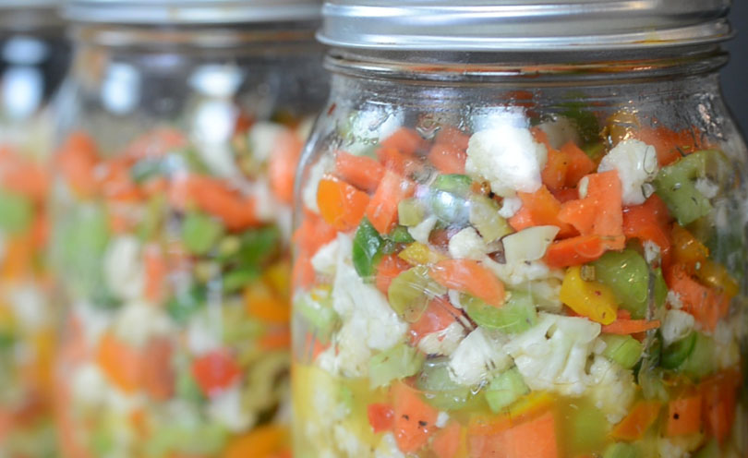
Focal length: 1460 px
> I need the actual distance from the chopped celery piece near <503, 314> to the orange carrot piece near <469, 280>, not the on-screen one. In m, please. Roughly is fine.
~0.01 metres
> What's the z-distance of the chopped celery piece near <503, 314> from the camera? In m, please. Roughly is fine.
~0.26 metres
> For this image, determine the depth of the white cauliflower floret near <364, 304>. In m, please. Roughly is fine.
~0.28 metres
> I'd like the real length of the yellow vegetable piece near <588, 297>, please. In m, please. Roughly is fine.
~0.01 metres
> how far is the white cauliflower floret near <364, 304> from the yellow vegetable piece near <588, 297> in real life
In m, please. Roughly is fine.
~0.05 metres
